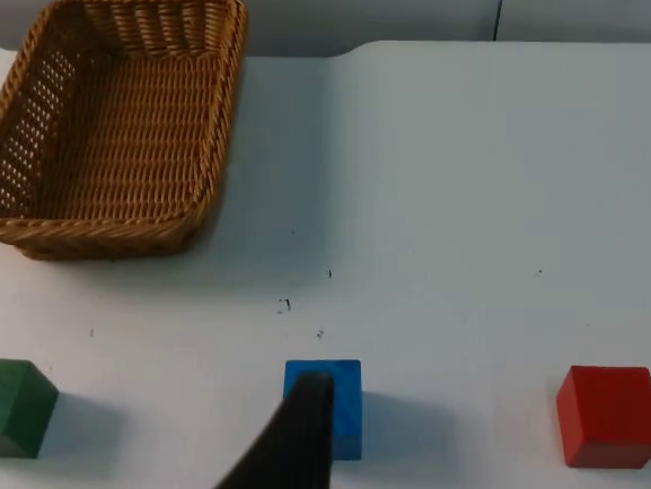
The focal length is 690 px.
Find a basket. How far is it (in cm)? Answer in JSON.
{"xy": [106, 230], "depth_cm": 49.1}
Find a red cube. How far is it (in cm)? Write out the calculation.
Pixel: (610, 416)
Edge pixels: (610, 367), (610, 468)
Span in pixels = 468 - 367 = 101 px
Actual span ≈ 6.5 cm
Distance from the camera = focal length · actual span / span in pixels = 690 · 6.5 / 101 = 44.4 cm
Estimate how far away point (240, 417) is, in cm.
47.4
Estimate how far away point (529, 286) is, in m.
0.534
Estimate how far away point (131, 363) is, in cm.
50.2
